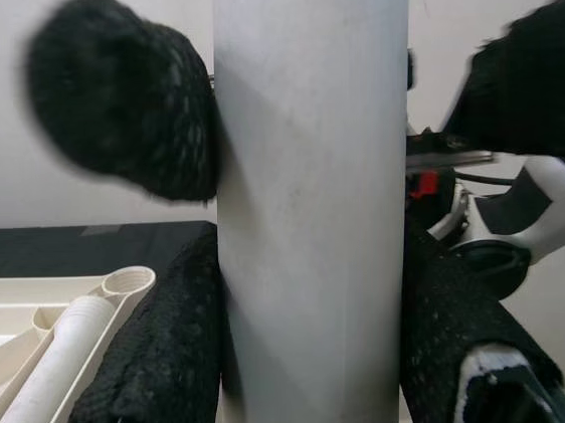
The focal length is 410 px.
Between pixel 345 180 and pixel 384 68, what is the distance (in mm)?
20

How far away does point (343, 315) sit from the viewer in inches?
2.74

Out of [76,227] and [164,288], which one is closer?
[164,288]

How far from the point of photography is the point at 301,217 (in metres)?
0.067

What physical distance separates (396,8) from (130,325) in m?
0.068

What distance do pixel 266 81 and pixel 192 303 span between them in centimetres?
3.9

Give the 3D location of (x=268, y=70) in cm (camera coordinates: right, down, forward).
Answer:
(-0.2, -2.2, 6.5)

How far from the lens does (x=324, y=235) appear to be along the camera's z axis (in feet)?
0.220

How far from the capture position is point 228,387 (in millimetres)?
80

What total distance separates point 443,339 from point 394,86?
4.2 cm

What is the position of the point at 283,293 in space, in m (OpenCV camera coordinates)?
(0.000, 0.014, 0.070)

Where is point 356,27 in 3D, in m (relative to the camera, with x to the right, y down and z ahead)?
(0.012, -0.029, 0.065)

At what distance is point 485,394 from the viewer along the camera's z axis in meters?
0.055

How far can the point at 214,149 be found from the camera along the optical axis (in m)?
0.073

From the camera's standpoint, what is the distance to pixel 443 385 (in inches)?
2.41

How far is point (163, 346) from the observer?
2.35 inches

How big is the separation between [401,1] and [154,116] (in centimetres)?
4.6

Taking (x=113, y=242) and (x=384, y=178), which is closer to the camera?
(x=384, y=178)

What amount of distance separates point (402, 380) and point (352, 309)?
18mm

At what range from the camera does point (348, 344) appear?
71 mm

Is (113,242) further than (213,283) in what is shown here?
Yes
